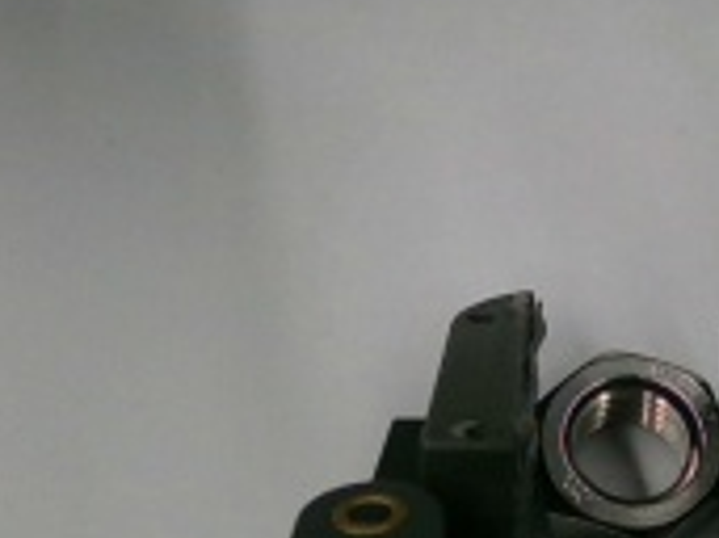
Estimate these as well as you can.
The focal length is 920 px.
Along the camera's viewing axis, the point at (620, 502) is 3.3 inches out.
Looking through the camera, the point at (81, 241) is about 5.4 inches away.
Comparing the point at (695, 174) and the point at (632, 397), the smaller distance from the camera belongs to the point at (632, 397).
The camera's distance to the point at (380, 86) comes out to 5.7 inches.
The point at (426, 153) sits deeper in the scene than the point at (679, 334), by 0.9 inches.
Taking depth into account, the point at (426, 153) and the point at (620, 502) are 2.6 inches apart.
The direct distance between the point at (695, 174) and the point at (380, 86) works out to 2.0 inches.
